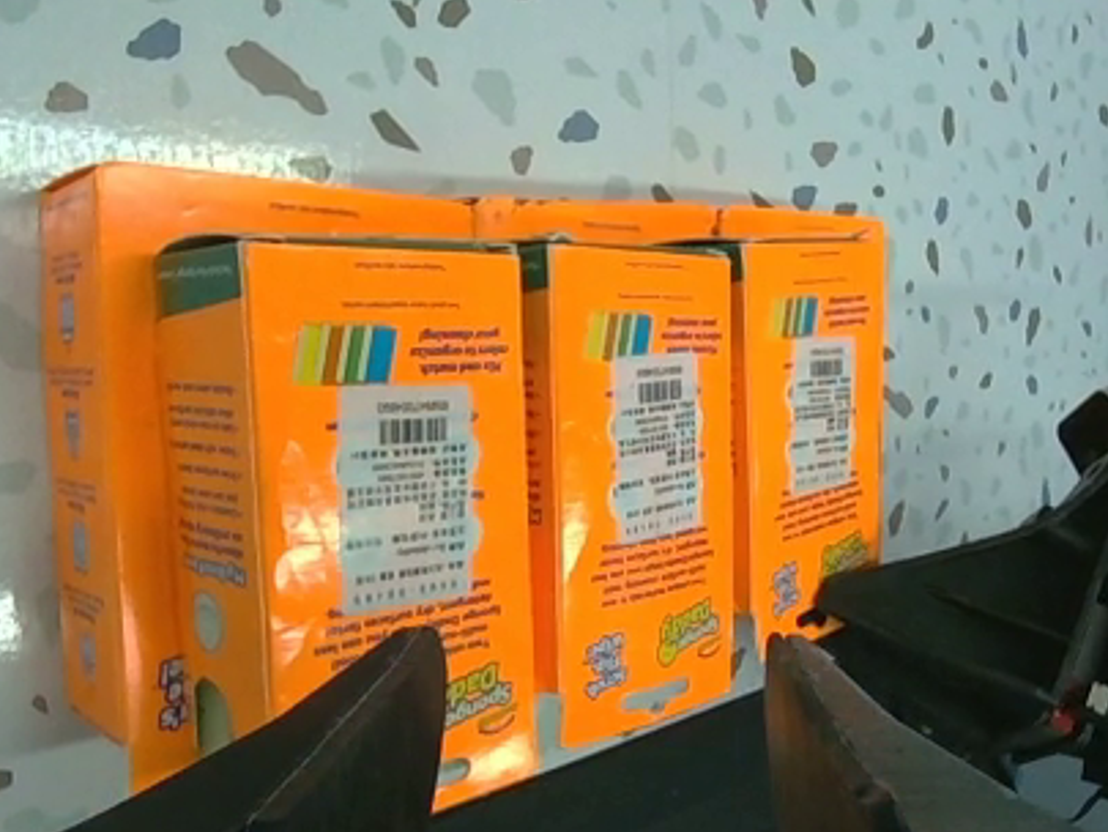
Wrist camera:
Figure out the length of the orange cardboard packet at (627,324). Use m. 0.130 metres
